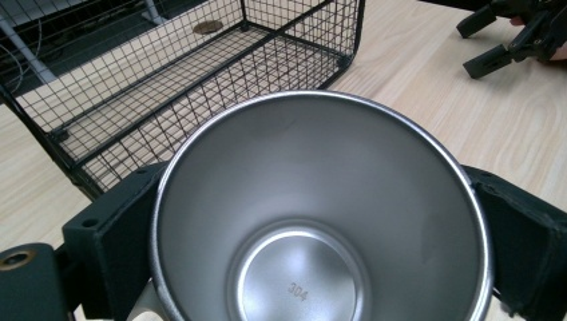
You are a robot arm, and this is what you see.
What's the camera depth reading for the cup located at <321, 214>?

11.8 cm

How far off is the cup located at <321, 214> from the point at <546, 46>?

31.0 cm

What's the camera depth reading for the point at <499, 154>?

26.8 cm

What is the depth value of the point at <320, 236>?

11.9 cm

